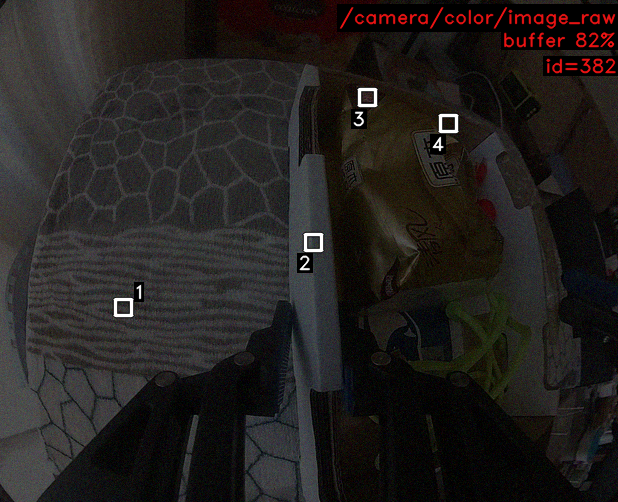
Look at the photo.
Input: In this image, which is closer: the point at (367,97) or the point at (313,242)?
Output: point at (313,242)
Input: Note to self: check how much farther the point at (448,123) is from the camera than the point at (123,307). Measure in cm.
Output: 3.8
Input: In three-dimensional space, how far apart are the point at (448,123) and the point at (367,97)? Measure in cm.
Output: 7.8
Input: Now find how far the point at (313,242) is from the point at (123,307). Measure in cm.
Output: 12.1
